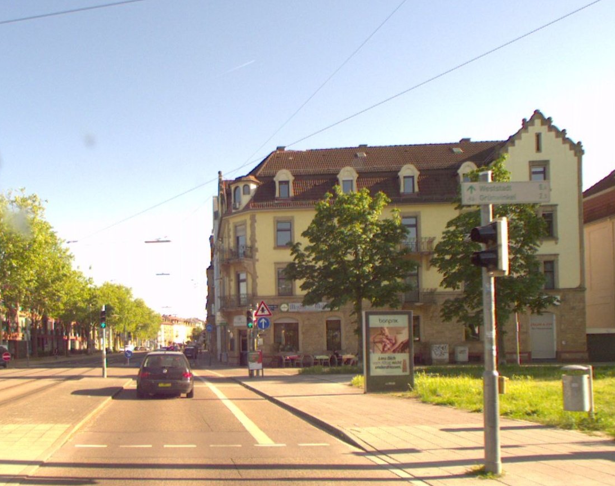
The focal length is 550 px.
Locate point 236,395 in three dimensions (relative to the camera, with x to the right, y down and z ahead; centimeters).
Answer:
(-224, 467, 1663)

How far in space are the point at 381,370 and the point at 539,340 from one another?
2975 centimetres

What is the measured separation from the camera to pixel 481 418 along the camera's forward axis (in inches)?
431

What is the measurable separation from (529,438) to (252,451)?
408 cm

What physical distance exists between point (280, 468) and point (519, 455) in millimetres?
3140

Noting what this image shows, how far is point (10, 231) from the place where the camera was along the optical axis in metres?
44.2

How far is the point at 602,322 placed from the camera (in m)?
52.6

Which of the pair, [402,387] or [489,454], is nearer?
[489,454]

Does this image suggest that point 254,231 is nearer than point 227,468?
No

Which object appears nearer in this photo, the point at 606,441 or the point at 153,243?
the point at 606,441

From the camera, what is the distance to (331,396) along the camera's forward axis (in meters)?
15.4

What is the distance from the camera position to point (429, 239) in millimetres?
42736

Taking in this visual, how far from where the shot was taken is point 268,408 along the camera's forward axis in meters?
13.2

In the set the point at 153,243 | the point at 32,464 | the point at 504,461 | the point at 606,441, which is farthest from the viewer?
the point at 153,243

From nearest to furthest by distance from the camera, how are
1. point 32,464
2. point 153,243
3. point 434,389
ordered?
point 32,464 → point 434,389 → point 153,243

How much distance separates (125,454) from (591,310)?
53750mm

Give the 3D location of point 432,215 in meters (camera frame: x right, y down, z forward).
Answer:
(8.17, -1.62, 43.08)

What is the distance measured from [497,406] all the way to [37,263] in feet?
146

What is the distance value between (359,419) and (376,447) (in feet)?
8.41

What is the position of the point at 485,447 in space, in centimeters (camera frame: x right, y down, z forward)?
(241, 287, 818)

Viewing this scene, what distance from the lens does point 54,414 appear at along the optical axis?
1032 cm

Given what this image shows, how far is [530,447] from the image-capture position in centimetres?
810

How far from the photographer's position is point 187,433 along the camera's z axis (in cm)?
901
